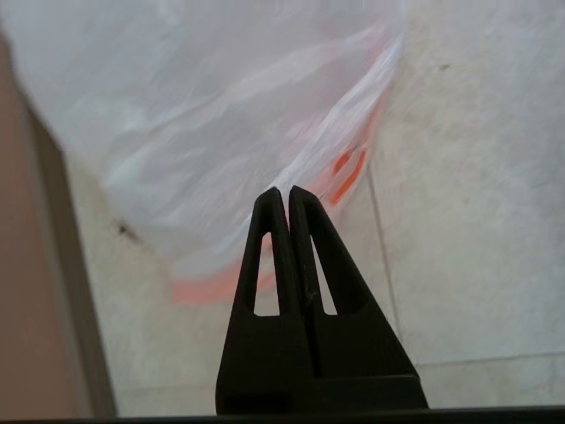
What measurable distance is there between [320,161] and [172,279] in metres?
0.192

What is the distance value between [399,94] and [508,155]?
101mm

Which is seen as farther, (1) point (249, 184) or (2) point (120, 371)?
(2) point (120, 371)

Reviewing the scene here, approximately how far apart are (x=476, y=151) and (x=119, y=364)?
402 mm

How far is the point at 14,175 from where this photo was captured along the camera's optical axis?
334 millimetres

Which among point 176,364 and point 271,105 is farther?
point 176,364

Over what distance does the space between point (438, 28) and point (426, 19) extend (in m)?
0.012

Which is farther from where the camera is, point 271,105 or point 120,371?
point 120,371

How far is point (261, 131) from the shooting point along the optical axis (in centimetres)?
28.1

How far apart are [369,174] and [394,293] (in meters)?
0.107

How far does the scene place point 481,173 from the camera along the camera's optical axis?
328 millimetres

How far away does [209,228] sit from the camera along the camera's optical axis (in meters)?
0.292

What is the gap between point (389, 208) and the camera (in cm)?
34.0

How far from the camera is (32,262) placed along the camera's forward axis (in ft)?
1.120

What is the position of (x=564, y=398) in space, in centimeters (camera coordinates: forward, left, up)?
(33.2, -23.5, -15.6)

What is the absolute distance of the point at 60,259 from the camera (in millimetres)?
368

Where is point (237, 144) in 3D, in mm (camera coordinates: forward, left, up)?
(280, 33, 49)

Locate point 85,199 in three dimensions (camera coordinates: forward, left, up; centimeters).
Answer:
(38.4, 20.6, 1.3)

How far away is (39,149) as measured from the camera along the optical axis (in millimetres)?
362

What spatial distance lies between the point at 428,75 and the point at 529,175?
115mm

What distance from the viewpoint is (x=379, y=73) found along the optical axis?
280mm
